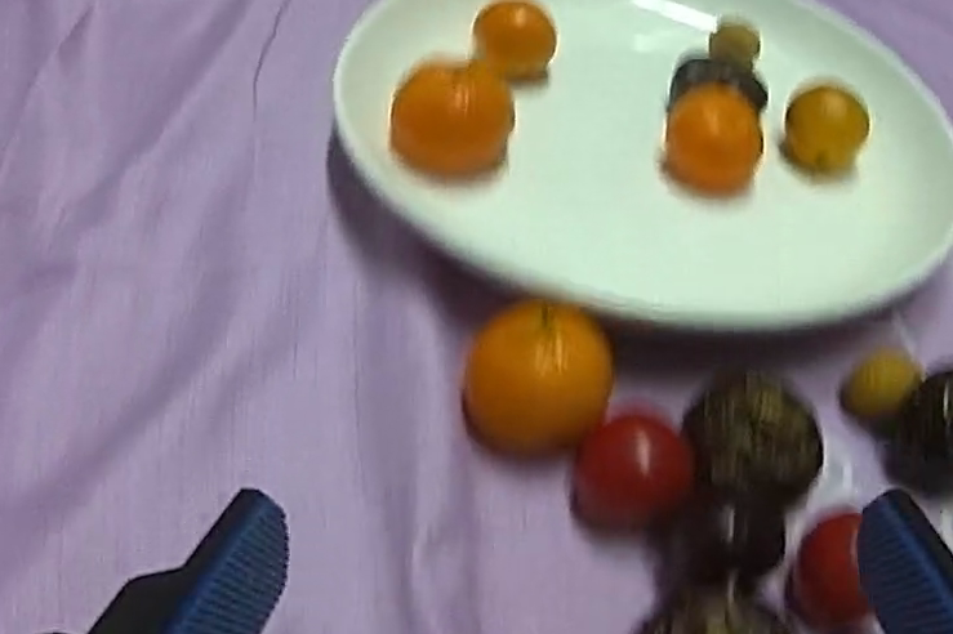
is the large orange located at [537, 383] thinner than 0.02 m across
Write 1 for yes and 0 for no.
0
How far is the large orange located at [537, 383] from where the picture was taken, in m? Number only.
0.203
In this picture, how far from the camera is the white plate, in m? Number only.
0.282
